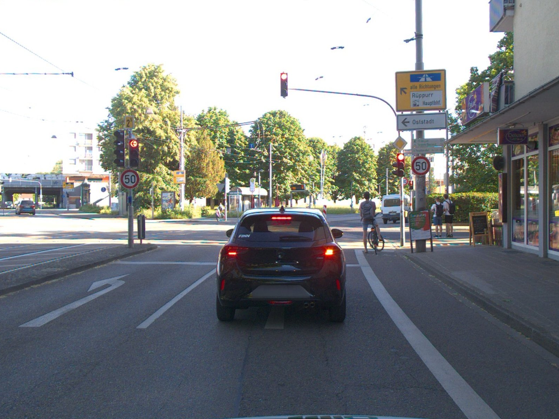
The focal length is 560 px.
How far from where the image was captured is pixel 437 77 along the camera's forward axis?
56.5 ft

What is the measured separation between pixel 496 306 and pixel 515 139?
689 cm

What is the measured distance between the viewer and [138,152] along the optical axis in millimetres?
60087

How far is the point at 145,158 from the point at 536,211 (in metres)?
49.1

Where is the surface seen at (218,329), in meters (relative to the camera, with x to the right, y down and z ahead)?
(-0.74, 1.40, 6.94)

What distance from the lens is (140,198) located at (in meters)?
60.3

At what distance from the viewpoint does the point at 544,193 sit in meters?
13.6

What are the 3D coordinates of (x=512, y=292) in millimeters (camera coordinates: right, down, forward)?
(3642, 1240, 8698)

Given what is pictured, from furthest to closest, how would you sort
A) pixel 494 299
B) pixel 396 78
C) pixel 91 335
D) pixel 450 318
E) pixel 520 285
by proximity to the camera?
pixel 396 78
pixel 520 285
pixel 494 299
pixel 450 318
pixel 91 335

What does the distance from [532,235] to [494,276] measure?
510cm

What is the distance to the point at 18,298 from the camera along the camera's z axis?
9094mm

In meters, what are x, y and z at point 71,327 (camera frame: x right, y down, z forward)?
(-2.53, 1.37, 6.99)

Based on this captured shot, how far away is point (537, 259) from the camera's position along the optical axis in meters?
13.0

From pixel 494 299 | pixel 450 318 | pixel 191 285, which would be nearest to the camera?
pixel 450 318

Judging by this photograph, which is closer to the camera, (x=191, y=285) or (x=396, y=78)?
(x=191, y=285)

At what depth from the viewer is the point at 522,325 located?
6.94 m

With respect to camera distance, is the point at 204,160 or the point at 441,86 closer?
the point at 441,86

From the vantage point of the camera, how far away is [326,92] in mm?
20737

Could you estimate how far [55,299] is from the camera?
9111 millimetres

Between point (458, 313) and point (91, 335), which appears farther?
point (458, 313)

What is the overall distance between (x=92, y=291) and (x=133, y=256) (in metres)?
6.19

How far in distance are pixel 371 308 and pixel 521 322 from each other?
2155 millimetres

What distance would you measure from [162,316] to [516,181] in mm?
12513
